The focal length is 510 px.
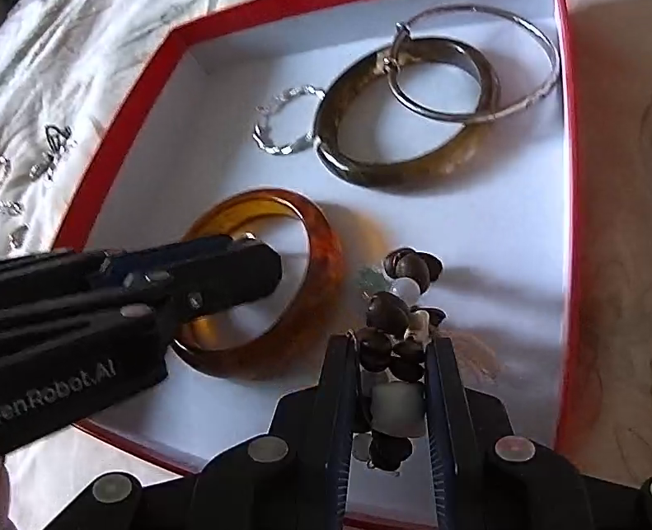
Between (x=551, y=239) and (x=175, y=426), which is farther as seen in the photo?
(x=175, y=426)

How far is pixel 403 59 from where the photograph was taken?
0.20 meters

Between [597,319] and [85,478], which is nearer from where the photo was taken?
[597,319]

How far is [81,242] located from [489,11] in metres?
0.21

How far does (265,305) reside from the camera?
0.591 feet

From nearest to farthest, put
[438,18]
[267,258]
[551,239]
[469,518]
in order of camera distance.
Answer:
[469,518] → [551,239] → [267,258] → [438,18]

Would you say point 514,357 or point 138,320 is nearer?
point 138,320

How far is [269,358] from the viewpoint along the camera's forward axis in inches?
6.53

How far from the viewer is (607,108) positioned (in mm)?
151

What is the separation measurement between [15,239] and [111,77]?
0.14 metres

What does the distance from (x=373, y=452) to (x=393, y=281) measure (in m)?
0.04

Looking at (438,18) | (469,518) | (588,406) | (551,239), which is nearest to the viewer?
(469,518)

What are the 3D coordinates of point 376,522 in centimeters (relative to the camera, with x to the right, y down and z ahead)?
(1.0, 6.0, 10.7)

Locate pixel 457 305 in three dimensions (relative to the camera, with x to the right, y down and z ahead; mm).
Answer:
(40, 13, 150)

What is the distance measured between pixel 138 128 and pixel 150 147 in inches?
0.48

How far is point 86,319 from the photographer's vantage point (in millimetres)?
108

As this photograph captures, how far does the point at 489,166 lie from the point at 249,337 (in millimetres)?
103

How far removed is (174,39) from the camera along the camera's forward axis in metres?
0.25

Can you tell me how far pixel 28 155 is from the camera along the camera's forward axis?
375 millimetres

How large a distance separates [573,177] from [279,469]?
0.331 feet

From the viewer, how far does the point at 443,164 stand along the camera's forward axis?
6.79 inches

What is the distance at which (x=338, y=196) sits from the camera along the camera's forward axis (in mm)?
190

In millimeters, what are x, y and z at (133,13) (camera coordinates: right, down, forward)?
(-196, -238, 429)
